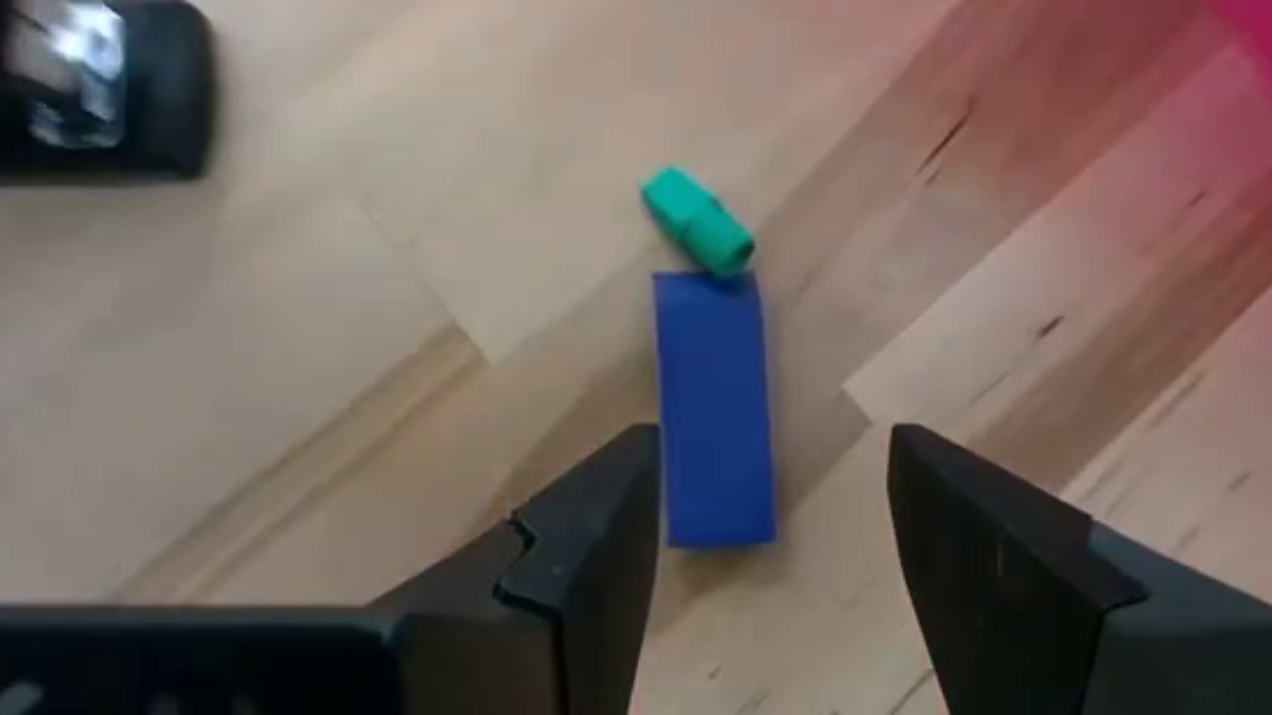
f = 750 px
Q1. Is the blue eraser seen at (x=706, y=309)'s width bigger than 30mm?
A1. no

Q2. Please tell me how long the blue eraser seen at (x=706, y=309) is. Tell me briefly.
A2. It's 51mm long.

